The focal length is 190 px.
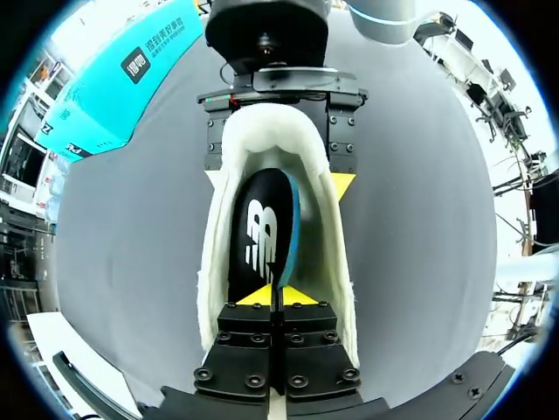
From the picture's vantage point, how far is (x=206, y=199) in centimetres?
18.2

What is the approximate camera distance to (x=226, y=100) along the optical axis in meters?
0.12

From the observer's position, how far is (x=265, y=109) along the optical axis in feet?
0.23

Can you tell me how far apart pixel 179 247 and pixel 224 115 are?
0.14 meters

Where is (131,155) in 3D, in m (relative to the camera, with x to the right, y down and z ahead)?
(-0.221, -0.089, 0.202)

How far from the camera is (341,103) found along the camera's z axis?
108 millimetres

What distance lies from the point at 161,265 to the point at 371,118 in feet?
1.02

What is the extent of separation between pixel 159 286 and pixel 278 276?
0.15 m

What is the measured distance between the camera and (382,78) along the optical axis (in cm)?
21.2

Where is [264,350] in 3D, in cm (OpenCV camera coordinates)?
(-0.6, 5.6, 6.1)

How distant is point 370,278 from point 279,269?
0.367ft

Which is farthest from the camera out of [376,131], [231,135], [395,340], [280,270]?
[376,131]

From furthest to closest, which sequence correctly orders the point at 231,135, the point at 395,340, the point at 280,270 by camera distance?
1. the point at 395,340
2. the point at 280,270
3. the point at 231,135

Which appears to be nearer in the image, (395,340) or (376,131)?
(395,340)

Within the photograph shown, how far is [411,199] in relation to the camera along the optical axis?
17.4 cm

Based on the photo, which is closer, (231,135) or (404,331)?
(231,135)

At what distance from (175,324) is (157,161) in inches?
7.88

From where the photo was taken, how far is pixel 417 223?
0.17m

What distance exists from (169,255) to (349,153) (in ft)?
0.65

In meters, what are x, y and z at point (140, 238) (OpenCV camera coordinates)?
(-0.168, 0.029, 0.178)

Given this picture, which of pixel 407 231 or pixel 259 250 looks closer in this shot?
pixel 259 250

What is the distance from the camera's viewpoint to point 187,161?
19.2 cm

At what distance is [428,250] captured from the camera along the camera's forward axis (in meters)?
0.16
